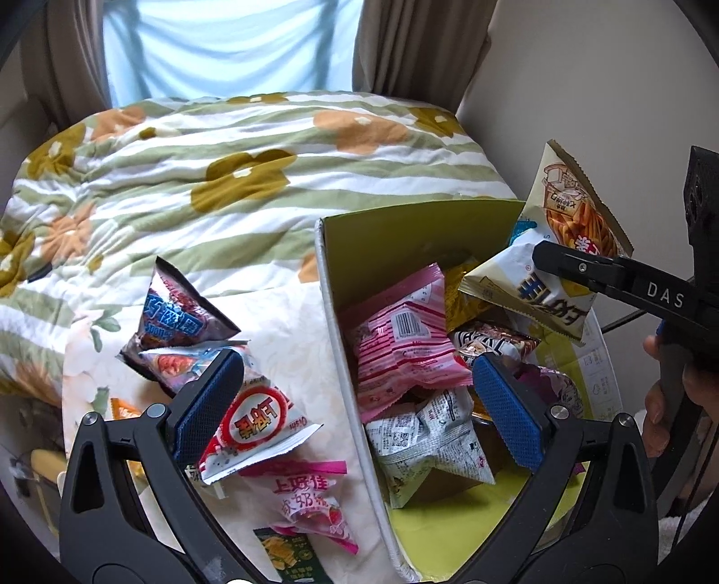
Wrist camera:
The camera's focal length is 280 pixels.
- am i right that the surface at (x=217, y=333) is further from camera than the surface at (x=275, y=50)
- no
- what depth is the surface at (x=242, y=299) at
- About 31.8 cm from the camera.
- Who's farther from the camera here, the dark purple bag seen at (x=180, y=324) or the surface at (x=291, y=508)? Not visible? Then just say "missing".
- The dark purple bag seen at (x=180, y=324) is the farther one.
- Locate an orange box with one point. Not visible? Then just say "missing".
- missing
- Give a pixel on a white-grey bag, and its distance along the optical axis in centimeters. Not visible? Then just say "missing".
- (x=427, y=445), 17.5 cm
- Locate a red-white bag with one point. Not visible? Then just say "missing".
- (x=256, y=422)
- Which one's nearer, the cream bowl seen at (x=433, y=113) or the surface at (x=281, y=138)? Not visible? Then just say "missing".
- missing
